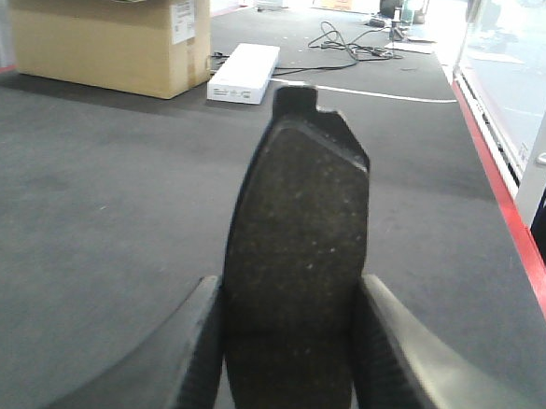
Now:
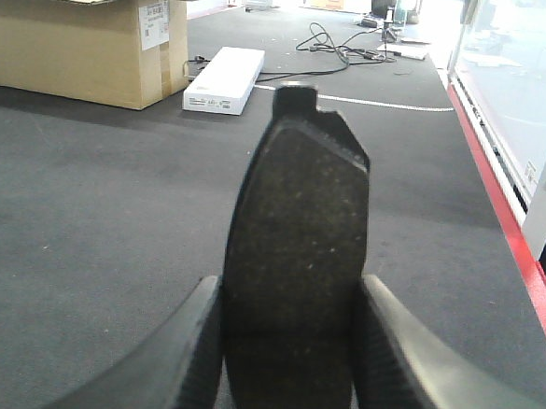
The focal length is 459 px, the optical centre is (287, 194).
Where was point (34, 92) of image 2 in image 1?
[71, 83]
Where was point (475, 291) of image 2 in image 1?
[470, 247]
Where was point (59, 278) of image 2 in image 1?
[118, 230]
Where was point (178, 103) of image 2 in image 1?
[203, 93]
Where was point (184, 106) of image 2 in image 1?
[208, 96]
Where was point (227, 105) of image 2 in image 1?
[247, 95]
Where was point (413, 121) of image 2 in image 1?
[419, 111]
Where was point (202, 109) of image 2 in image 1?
[224, 99]
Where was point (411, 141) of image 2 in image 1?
[416, 128]
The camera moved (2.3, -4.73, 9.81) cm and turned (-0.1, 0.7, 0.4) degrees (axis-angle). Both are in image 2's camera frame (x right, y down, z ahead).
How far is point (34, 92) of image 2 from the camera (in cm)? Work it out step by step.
In image 1: (71, 83)
Lens distortion: small
With the camera's turn undone = (71, 83) rotated by (0.1, -0.7, -0.4) degrees = (63, 83)
Parallax in x = 63 − 34 = 29 px
Pixels from centre = 63 − 287 = -224 px
Depth = (focal length × move right − pixels from centre × move ahead) ÷ parallax = (459 × 2.3 − (-224) × 9.81) ÷ 29 = (1055.7 − (-2197.44)) ÷ 29 = 3253.14 ÷ 29 = 112.2 cm
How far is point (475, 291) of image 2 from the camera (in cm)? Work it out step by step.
In image 1: (470, 247)
Lens distortion: small
With the camera's turn undone = (470, 247) rotated by (0.1, -0.7, -0.4) degrees = (464, 245)
Parallax in y = 245 − 291 = -46 px
Pixels from centre = 245 − 194 = 51 px
Depth = (focal length × move down − pixels from centre × move ahead) ÷ parallax = (459 × (-4.73) − 51 × 9.81) ÷ (-46) = (-2171.07 − 500.31) ÷ (-46) = -2671.38 ÷ (-46) = 58.1 cm
